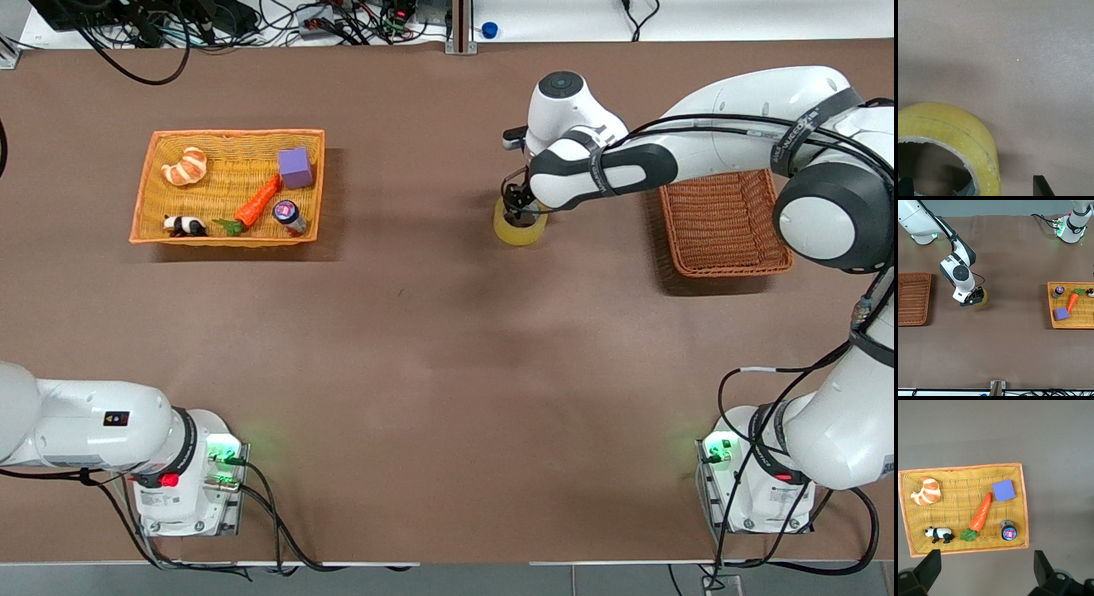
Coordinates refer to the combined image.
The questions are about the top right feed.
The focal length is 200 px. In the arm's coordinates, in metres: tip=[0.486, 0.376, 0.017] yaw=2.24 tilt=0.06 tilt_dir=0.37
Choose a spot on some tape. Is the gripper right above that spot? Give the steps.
Tape: pixel (949, 131)
Going straight down, the gripper lands at: (973, 179)
Gap right in the image ~ -0.012 m
Gap up in the image ~ 0.049 m
Image right, in the arm's axes = (cos(yaw), sin(yaw)) = (cos(2.24), sin(2.24)) = (-0.620, 0.784)
Image up, in the arm's axes = (-sin(yaw), cos(yaw)) = (-0.784, -0.620)
Move = gap right * image right + gap up * image up = -0.012 * (-0.620, 0.784) + 0.049 * (-0.784, -0.620) = (-0.031, -0.040) m
Goal = tip + move = (0.486, 0.376) + (-0.031, -0.040) = (0.455, 0.336) m
Distance to move = sqrt((-0.031)**2 + (-0.040)**2) = 0.051 m
Lined up (within 0.02 m)? 0.051 >= 0.02, so no
